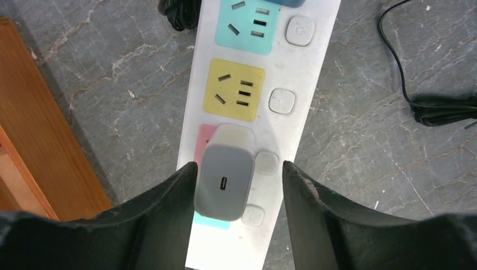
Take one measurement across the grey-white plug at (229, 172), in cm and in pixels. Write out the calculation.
Actual span ≈ 2.6 cm
Endpoints: (200, 166), (251, 177)
Apparent span = √((251 − 200)² + (177 − 166)²) = 52 px
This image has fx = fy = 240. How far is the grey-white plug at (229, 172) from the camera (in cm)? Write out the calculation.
Depth = focal length × actual span ÷ apparent span = 240 × 2.6 ÷ 52 = 12.0 cm
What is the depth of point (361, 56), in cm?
16.8
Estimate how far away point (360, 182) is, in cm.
19.4
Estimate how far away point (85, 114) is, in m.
0.195
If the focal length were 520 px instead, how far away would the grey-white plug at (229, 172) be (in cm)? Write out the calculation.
Depth = focal length × actual span ÷ apparent span = 520 × 2.6 ÷ 52 = 26.0 cm
